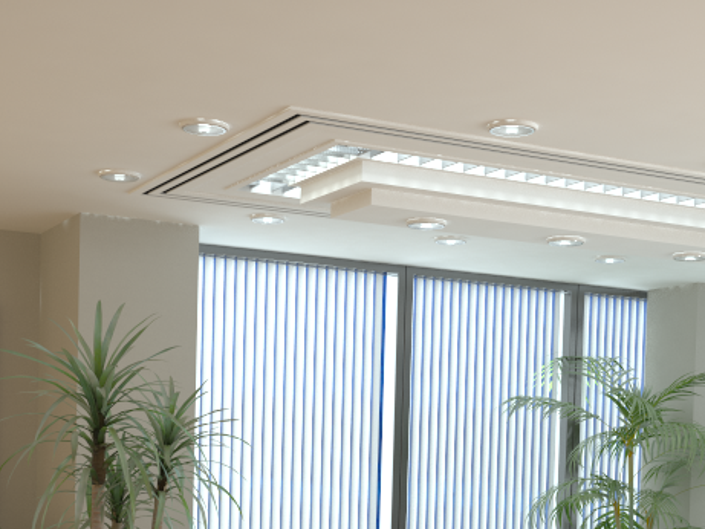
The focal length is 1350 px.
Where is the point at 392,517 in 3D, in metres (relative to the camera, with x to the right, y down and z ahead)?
(0.31, 1.90, 10.10)

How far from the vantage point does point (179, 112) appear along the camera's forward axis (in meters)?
6.18

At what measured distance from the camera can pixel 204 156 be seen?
6.95m

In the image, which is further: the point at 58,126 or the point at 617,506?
the point at 617,506

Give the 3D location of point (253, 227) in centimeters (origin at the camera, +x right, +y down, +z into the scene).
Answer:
(-65, -23, 895)

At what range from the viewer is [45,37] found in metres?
5.19

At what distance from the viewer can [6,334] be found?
9195 millimetres

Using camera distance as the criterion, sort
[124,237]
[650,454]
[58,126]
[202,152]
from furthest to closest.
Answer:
[650,454], [124,237], [202,152], [58,126]

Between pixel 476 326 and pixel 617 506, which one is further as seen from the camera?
pixel 476 326

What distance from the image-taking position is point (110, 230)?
8662 mm

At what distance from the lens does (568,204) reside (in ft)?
24.9

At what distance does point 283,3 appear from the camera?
188 inches

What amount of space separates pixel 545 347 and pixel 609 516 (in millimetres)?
1540

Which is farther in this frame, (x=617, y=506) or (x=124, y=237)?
(x=617, y=506)

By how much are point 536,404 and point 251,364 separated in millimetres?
2180

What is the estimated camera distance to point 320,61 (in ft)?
17.7

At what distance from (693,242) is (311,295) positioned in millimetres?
3053

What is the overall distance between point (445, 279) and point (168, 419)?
6162 millimetres

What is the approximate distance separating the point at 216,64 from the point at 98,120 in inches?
42.4

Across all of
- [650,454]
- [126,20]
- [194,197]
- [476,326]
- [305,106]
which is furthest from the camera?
[476,326]

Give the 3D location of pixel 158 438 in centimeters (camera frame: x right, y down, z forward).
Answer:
(-68, 60, 466)

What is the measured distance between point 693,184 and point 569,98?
1748 mm

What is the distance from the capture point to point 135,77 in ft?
18.6
